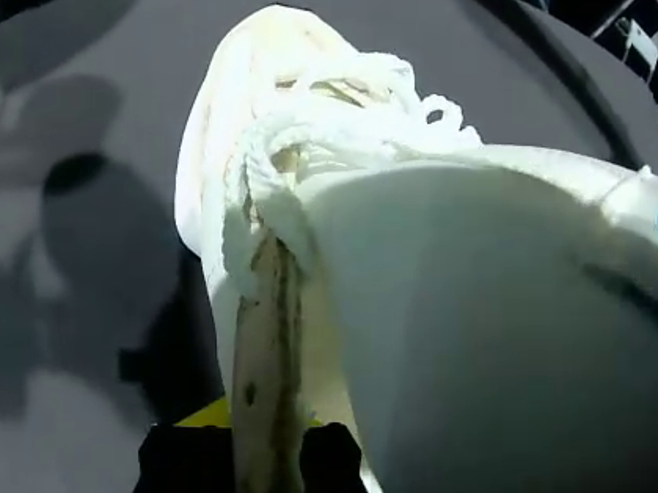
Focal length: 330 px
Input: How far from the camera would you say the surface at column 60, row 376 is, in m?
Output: approximately 0.134 m
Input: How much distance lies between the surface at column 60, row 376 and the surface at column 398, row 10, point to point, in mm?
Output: approximately 366 mm
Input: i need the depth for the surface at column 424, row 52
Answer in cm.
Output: approximately 22.2 cm
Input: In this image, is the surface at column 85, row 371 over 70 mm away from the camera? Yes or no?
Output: yes
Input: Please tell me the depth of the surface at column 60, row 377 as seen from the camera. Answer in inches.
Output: approximately 5.3 in
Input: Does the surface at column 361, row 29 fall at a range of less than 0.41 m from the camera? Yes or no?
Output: yes
